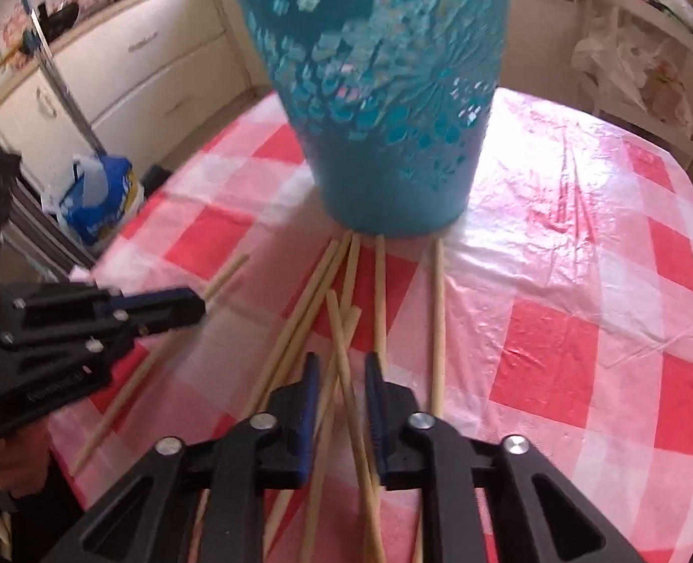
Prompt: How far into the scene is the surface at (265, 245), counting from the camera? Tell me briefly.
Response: Roughly 18.7 centimetres.

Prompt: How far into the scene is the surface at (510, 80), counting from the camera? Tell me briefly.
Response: Roughly 72.6 centimetres.

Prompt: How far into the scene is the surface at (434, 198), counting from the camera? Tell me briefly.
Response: Roughly 14.4 centimetres.

